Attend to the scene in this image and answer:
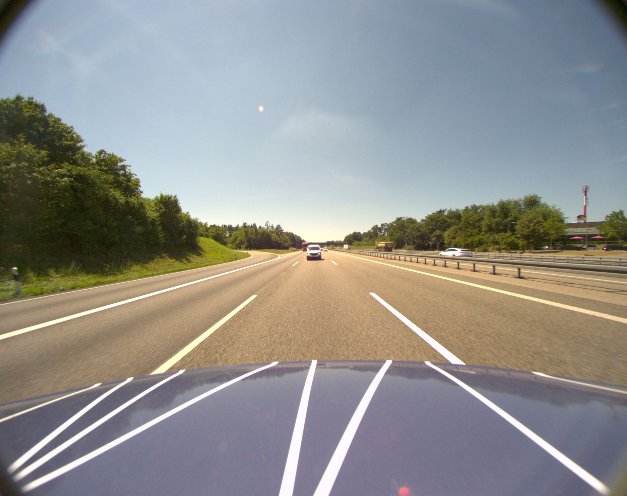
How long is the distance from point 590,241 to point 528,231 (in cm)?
6561

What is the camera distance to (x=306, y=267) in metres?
17.7

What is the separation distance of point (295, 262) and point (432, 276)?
14.6 m

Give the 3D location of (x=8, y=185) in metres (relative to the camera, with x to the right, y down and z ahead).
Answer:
(-16.05, -3.37, 11.53)

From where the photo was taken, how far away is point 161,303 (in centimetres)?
696

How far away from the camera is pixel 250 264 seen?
75.9 ft

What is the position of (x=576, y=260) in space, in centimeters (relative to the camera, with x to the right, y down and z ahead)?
(2678, 103, 2250)

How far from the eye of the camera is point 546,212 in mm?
73748

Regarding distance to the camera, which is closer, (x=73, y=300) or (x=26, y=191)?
(x=73, y=300)

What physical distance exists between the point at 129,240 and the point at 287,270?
13.9 metres

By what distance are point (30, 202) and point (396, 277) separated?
19988mm

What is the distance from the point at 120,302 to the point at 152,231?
60.0 ft

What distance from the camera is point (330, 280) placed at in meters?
10.9

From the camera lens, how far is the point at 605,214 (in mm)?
52339

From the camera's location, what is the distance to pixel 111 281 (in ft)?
36.7

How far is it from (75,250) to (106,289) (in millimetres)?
8232

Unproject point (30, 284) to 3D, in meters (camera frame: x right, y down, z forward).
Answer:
(-12.79, 1.53, 9.91)

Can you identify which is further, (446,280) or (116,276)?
(116,276)

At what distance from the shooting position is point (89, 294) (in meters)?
8.77

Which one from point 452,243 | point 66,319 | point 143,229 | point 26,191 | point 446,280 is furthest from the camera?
point 452,243

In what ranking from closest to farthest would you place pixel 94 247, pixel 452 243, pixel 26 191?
pixel 26 191 < pixel 94 247 < pixel 452 243

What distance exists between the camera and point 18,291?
8.99 meters
